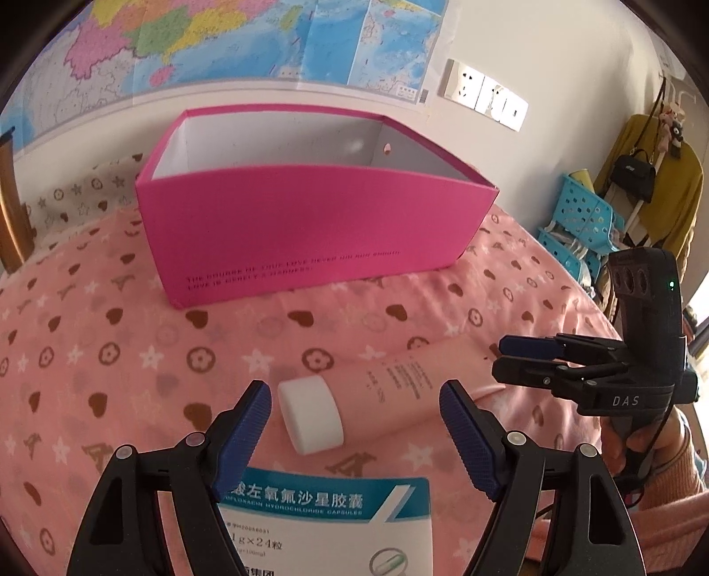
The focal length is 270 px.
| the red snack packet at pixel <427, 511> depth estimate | no red snack packet visible |
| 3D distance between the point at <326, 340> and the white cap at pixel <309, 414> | 7.4 cm |
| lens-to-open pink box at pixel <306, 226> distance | 17.3 cm |
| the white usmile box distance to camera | not in view |
